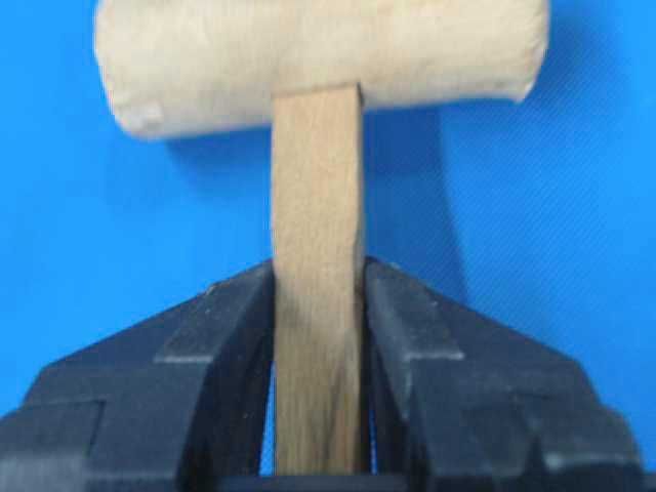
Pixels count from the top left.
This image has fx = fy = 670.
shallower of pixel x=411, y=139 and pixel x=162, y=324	pixel x=162, y=324
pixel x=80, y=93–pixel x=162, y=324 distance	0.135 metres
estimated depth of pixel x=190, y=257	0.183 metres
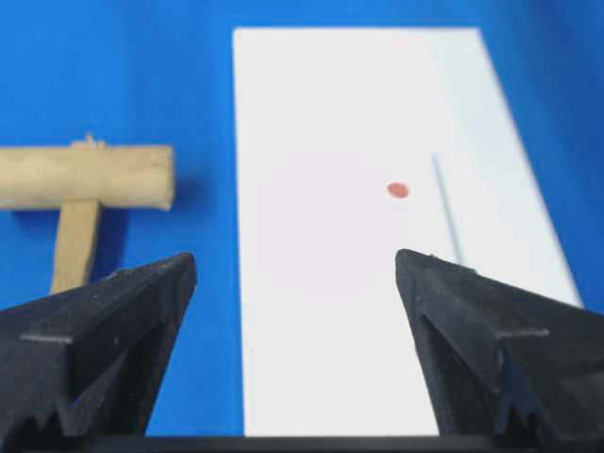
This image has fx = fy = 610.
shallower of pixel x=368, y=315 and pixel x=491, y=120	pixel x=368, y=315
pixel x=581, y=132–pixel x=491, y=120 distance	0.073 metres
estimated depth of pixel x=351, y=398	0.354 metres
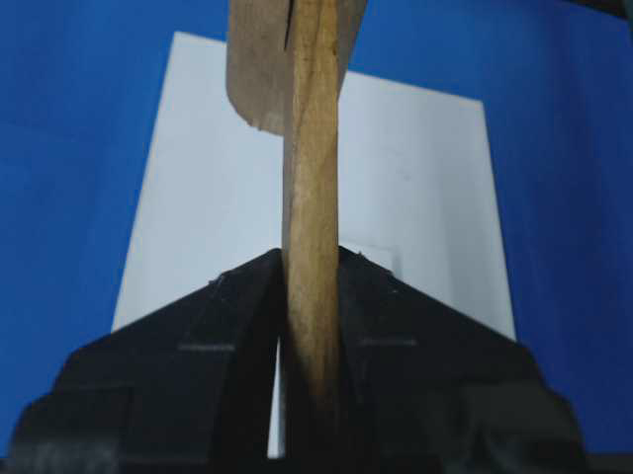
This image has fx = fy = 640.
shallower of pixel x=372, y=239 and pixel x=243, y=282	pixel x=243, y=282
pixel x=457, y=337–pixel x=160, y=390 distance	0.040 metres
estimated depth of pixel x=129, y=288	0.315 metres
